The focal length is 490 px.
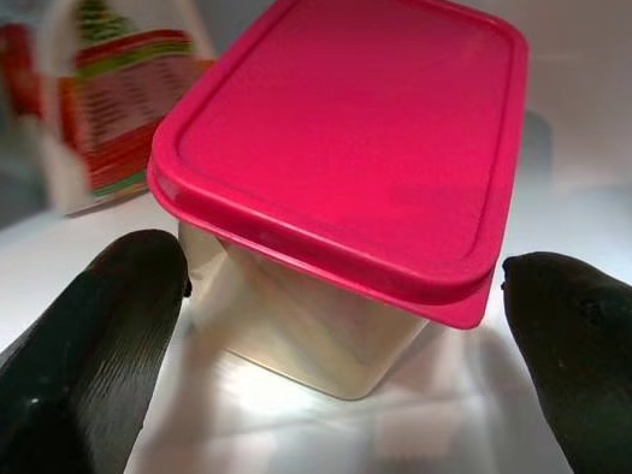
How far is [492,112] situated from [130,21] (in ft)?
0.303

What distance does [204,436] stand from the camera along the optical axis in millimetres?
115

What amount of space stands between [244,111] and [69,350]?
0.172 ft

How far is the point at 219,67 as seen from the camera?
0.319 ft

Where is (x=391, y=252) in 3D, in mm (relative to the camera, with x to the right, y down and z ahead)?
(12, 2, 76)

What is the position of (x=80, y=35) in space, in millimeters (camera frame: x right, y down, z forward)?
(-58, -50, 116)

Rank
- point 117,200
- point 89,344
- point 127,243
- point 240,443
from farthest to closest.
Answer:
point 117,200
point 240,443
point 127,243
point 89,344

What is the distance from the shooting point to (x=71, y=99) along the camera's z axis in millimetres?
121

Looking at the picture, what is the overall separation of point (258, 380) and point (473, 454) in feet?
0.184

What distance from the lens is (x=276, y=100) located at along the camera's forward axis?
9.5cm

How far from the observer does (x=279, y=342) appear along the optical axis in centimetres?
10.9

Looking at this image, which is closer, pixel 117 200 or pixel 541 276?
pixel 541 276

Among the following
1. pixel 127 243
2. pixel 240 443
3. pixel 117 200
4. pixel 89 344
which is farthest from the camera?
pixel 117 200

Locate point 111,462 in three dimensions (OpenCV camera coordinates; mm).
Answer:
(-30, 33, 71)

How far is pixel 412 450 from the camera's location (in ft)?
0.394

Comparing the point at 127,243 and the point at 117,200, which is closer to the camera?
the point at 127,243

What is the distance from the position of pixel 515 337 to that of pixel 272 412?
59 mm

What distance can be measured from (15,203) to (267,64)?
0.296 feet

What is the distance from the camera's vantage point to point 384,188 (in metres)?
0.085

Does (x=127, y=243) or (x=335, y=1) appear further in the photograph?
(x=335, y=1)

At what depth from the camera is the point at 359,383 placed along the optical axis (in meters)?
0.114

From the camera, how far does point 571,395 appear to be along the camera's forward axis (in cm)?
8.0
